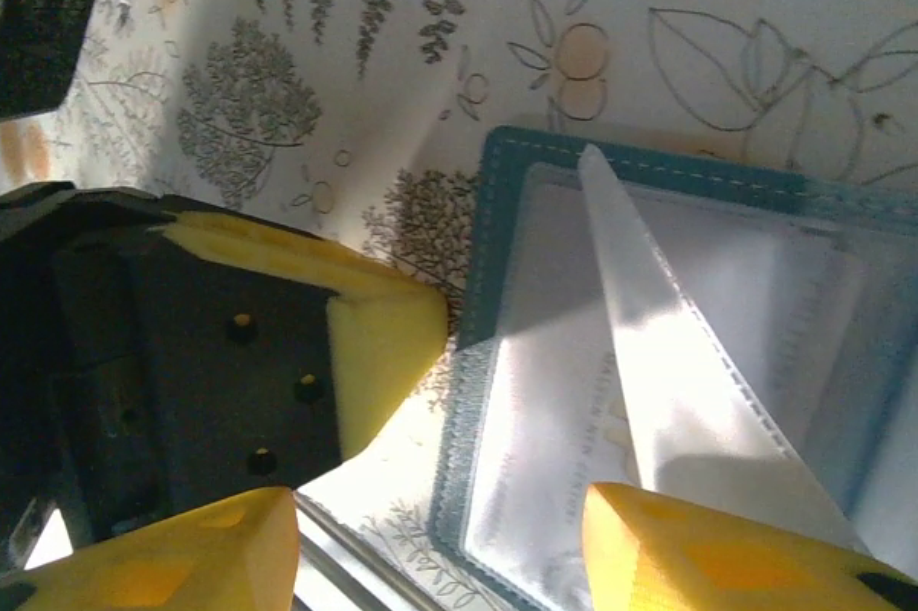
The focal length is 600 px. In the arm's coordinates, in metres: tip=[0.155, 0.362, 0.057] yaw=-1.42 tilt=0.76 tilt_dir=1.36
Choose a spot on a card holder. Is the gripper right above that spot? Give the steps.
Card holder: pixel (552, 428)
Where the gripper would land: (568, 432)
Error right in the picture: about -0.004 m
Error up in the picture: about 0.000 m
Picture right, in the arm's axes = (cos(yaw), sin(yaw)) = (cos(-1.42), sin(-1.42)) = (0.150, -0.989)
Picture up, in the arm's axes = (-sin(yaw), cos(yaw)) = (0.989, 0.150)
Move = error right * picture right + error up * picture up = -0.004 * (0.150, -0.989) + 0.000 * (0.989, 0.150) = (-0.001, 0.004) m
New position = tip + move = (0.155, 0.362) + (-0.001, 0.004) = (0.154, 0.366) m
Distance to move = sqrt((-0.001)^2 + 0.004^2) = 0.004 m
Lined up (within 0.02 m)? 0.004 < 0.02, so yes
